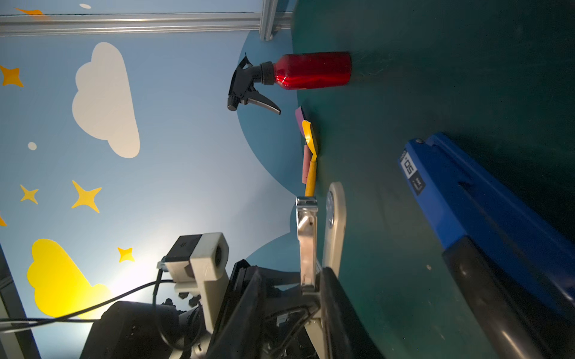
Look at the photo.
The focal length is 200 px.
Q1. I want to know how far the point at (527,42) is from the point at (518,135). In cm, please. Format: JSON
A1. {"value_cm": 5.0}

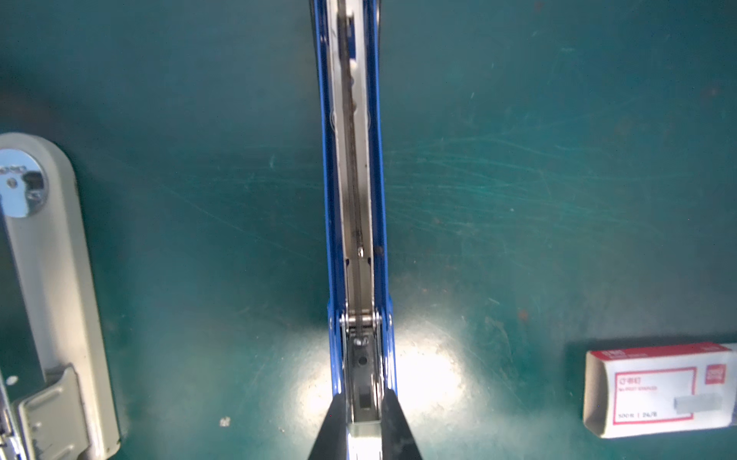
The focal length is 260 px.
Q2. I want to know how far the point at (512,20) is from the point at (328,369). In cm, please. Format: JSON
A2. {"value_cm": 18.0}

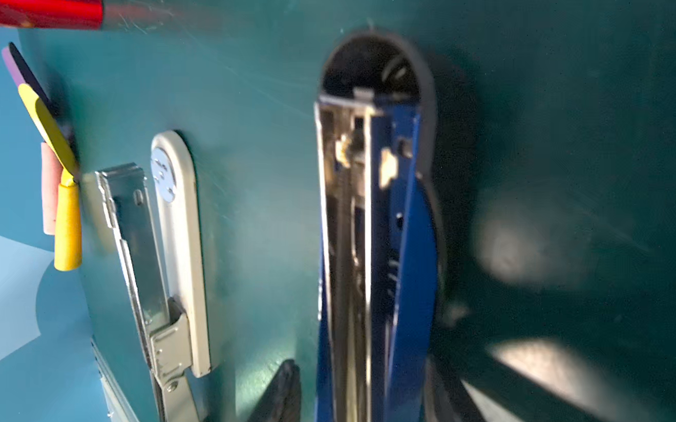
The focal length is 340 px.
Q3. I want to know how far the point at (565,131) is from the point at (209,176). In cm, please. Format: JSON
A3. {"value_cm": 15.4}

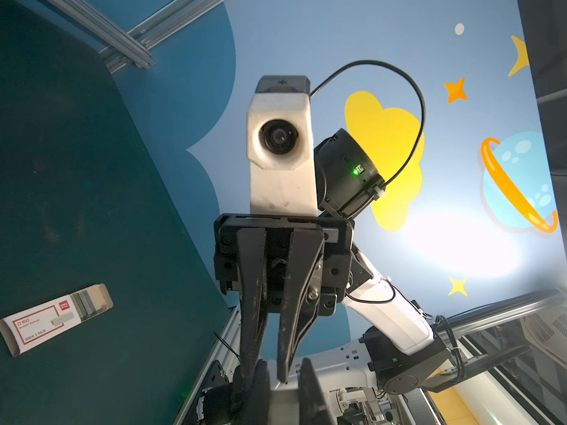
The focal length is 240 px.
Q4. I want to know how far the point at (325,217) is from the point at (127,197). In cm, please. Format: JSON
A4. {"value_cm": 46.7}

